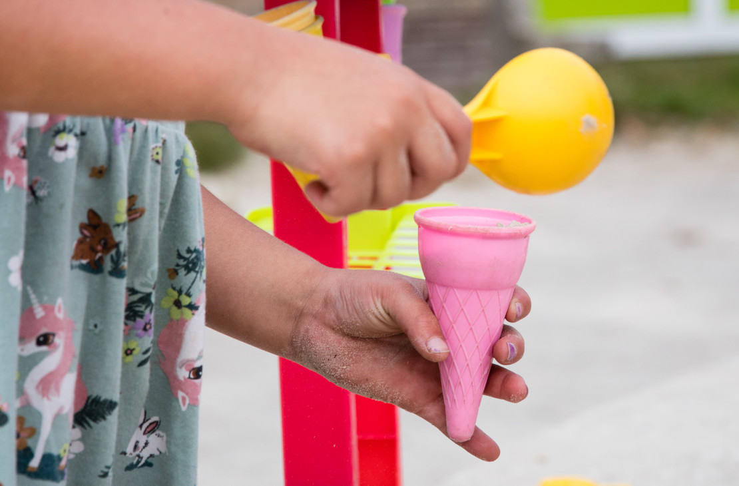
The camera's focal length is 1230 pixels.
Question: Set the gripper width for the yellow toy scoop at (536, 122): how wide is it (centimeters)? Just the number.
Answer: 6.1

Question: How long do you think the yellow toy scoop at (536, 122) is (centimeters)? Just the number.
Answer: 14.0

Question: I want to know how far the yellow toy scoop at (536, 122) is from the camera. Report lengths in centimeters. Just the number.
Answer: 53.2

